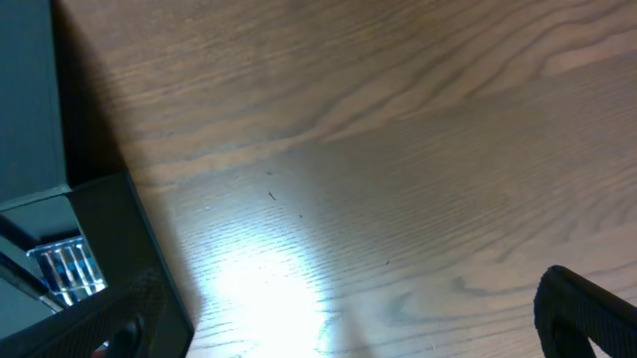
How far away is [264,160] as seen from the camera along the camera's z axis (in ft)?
1.006

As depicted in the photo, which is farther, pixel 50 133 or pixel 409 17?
pixel 409 17

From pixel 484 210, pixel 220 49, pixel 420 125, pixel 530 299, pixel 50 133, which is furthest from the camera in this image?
pixel 530 299

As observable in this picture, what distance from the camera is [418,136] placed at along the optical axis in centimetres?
31.6

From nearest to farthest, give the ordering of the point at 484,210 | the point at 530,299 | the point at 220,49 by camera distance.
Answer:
1. the point at 220,49
2. the point at 484,210
3. the point at 530,299

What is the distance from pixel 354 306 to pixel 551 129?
0.275 m

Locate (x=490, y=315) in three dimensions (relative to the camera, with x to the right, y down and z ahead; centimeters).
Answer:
(19.9, 15.7, 36.4)

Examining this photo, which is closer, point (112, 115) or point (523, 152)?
point (112, 115)

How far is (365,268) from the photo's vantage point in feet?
1.108

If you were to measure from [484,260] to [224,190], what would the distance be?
0.933ft

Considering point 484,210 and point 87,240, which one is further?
point 484,210

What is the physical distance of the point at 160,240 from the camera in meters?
0.312

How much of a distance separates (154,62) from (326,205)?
204mm

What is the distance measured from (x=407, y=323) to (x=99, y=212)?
1.051ft

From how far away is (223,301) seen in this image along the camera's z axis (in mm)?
330

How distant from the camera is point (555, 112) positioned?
0.324 m

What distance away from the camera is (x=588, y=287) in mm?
71

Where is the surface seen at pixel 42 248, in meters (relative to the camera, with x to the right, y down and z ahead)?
(-0.249, 0.064, 0.291)

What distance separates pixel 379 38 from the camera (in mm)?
295

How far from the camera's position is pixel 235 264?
1.062ft

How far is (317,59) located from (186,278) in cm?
24.9

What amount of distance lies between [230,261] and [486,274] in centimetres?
27.6

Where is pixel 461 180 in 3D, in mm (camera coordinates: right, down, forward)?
(149, 3, 329)
